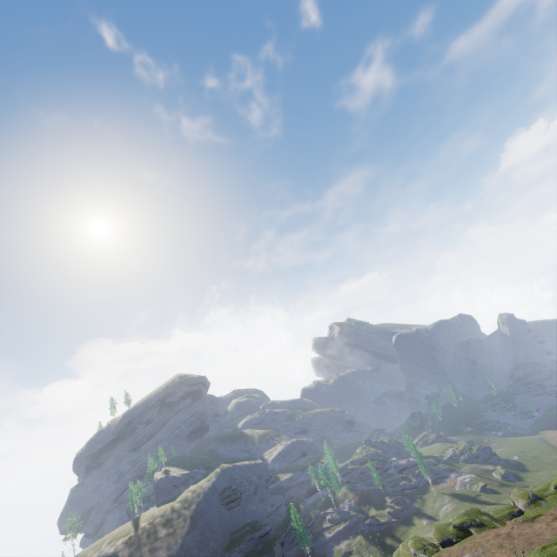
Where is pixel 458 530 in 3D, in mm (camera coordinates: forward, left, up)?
(43500, -28071, -39354)

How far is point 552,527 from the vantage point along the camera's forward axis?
1555 inches

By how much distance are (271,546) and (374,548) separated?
28969 millimetres

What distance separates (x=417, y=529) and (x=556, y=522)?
50788 millimetres

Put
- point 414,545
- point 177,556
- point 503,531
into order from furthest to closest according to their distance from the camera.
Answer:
1. point 177,556
2. point 414,545
3. point 503,531

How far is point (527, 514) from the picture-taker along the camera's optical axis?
44.3 metres

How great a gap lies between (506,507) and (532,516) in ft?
15.2

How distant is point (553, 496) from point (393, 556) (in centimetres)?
2836

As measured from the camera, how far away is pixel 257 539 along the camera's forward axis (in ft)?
260

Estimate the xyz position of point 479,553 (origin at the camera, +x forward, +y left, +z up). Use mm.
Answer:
(37969, -27468, -37553)

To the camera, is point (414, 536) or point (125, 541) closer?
point (414, 536)

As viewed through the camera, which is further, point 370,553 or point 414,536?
point 370,553

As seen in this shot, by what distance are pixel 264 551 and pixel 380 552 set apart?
105 feet

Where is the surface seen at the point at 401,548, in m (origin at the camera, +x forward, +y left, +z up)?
(45.19, -19.98, -43.85)

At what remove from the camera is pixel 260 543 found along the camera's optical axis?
78.8m

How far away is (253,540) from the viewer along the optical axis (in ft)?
260

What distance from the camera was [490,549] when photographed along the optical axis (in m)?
38.0

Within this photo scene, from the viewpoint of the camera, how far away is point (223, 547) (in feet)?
261

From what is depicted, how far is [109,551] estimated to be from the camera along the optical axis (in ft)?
251

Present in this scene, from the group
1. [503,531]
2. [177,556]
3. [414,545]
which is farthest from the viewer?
[177,556]

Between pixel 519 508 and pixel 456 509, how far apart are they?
42.0 m

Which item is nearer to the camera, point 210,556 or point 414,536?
point 414,536

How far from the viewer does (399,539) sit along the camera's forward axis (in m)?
77.9
